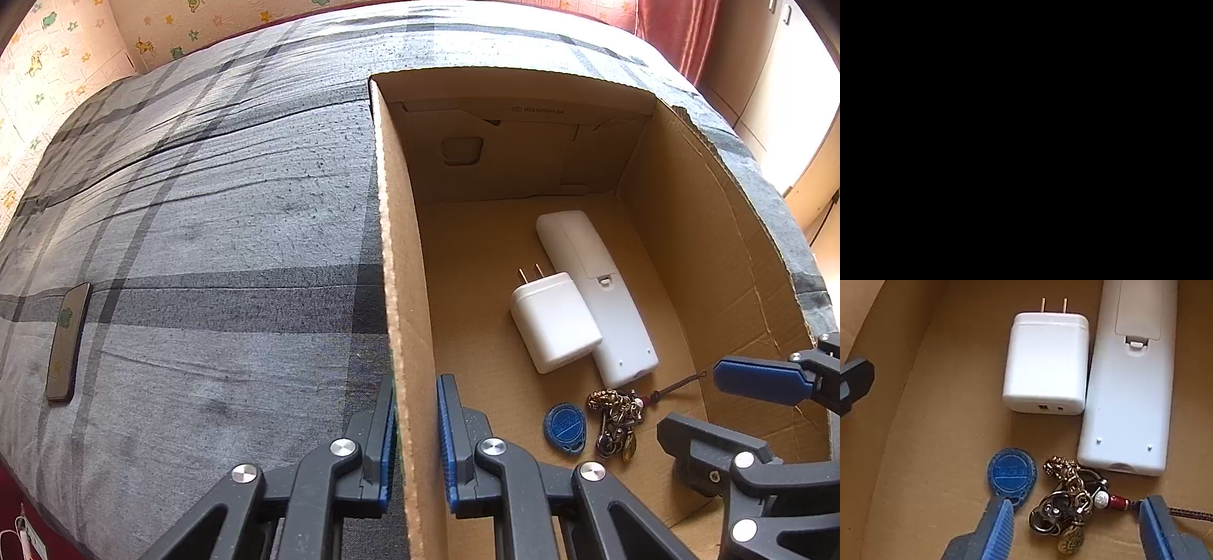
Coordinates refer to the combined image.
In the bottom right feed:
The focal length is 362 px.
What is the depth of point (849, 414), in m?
0.161
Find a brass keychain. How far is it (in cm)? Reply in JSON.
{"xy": [1067, 513], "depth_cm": 17.9}
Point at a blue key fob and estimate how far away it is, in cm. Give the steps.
Location: (1013, 472)
Edges: (990, 459), (1033, 490)
Apparent size = √((1033 − 990)² + (490 − 459)²) = 53 px
Real size ≈ 2.9 cm
Depth = focal length × real size / apparent size = 362 × 2.9 / 53 = 19.8 cm
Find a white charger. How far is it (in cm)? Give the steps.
Location: (1046, 364)
Edges: (1006, 359), (1088, 366)
Apparent size = √((1088 − 1006)² + (366 − 359)²) = 82 px
Real size ≈ 4.3 cm
Depth = focal length × real size / apparent size = 362 × 4.3 / 82 = 19.0 cm
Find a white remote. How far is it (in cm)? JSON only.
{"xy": [1131, 364], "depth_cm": 18.9}
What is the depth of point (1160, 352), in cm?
19.0
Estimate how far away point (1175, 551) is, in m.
0.082
